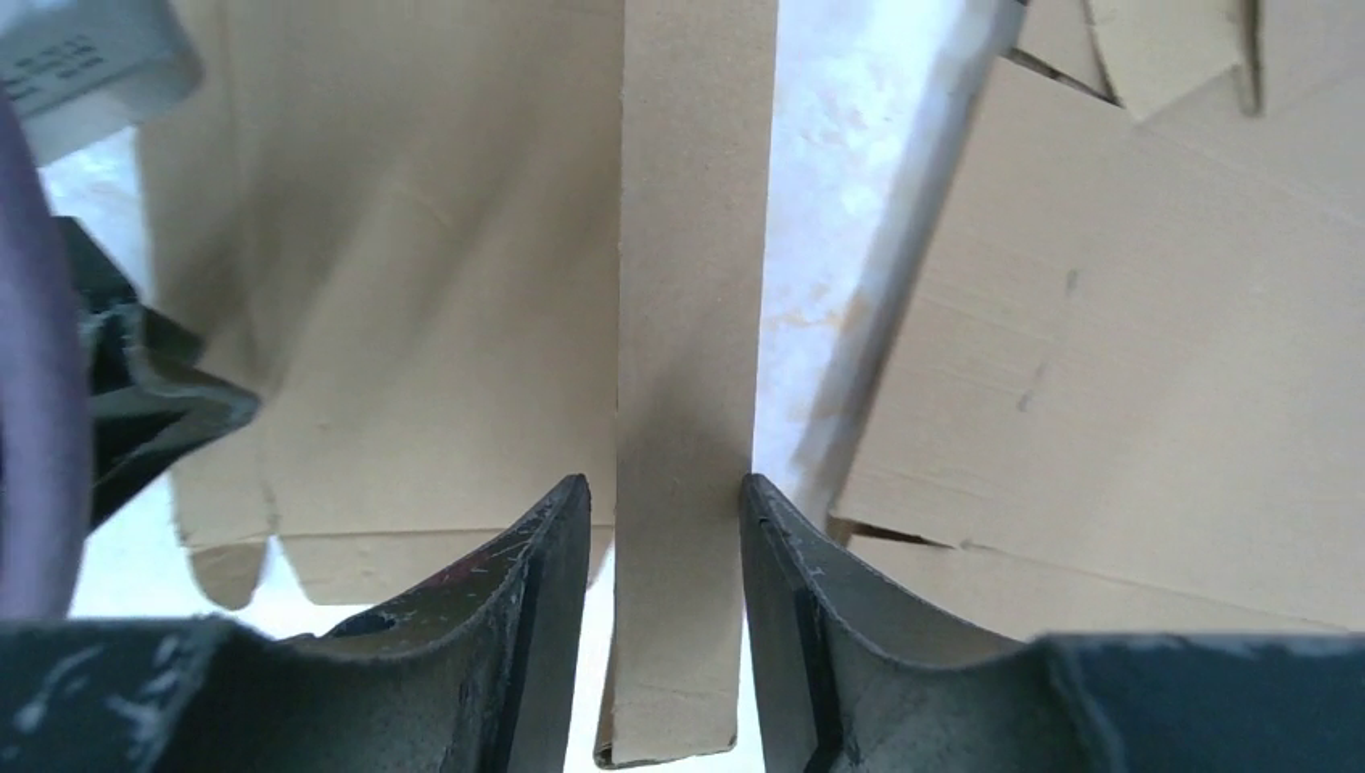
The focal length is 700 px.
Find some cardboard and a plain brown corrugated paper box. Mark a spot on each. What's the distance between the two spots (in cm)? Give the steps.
Cardboard: at (704, 41), depth ≈ 13.1 cm
Plain brown corrugated paper box: at (1116, 435), depth ≈ 29.2 cm
Offset across the image ≈ 19.8 cm
Depth offset = 29.2 - 13.1 = 16.1 cm
Straight-line distance = √(offset across the image² + depth offset²) = √(19.8² + 16.1²) = 25.5 cm
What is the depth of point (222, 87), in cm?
22.1
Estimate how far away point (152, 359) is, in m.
0.166
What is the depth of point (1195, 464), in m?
0.309
